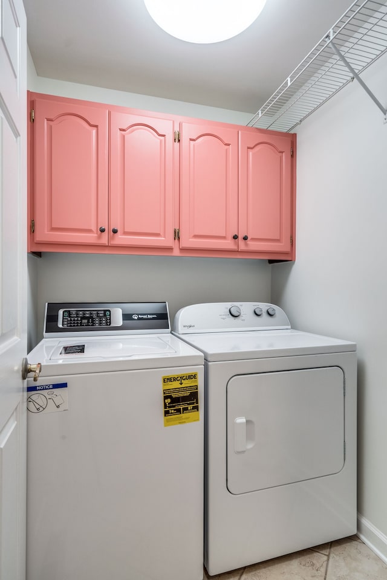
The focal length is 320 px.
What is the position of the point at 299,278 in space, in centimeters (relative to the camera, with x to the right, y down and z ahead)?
(73, -8, 221)

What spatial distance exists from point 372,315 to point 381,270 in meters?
0.23

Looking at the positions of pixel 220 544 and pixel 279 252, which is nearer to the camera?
pixel 220 544

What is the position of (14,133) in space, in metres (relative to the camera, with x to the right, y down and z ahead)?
(-0.52, -0.45, 0.93)

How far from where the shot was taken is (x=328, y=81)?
1.88 meters

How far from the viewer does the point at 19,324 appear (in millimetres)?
1020

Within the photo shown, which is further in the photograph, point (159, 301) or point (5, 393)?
point (159, 301)

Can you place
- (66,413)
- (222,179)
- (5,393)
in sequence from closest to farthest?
1. (5,393)
2. (66,413)
3. (222,179)

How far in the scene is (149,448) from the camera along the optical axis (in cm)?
131

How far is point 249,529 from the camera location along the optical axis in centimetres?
145

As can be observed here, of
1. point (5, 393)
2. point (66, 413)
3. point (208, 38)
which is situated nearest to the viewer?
point (5, 393)

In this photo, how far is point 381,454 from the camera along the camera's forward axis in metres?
1.54

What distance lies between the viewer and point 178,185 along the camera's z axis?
1.96 meters

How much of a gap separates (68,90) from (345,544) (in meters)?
3.04

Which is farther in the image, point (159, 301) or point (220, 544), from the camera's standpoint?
point (159, 301)

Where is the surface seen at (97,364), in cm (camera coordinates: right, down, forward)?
(-38, 29, 125)

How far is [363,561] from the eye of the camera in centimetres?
148

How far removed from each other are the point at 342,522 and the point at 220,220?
5.75 ft

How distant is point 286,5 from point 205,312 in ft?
5.26

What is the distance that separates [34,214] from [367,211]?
1751 millimetres

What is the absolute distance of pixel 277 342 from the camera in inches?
66.0

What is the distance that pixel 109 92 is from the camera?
2.15 metres

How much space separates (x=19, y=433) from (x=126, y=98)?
2115 mm
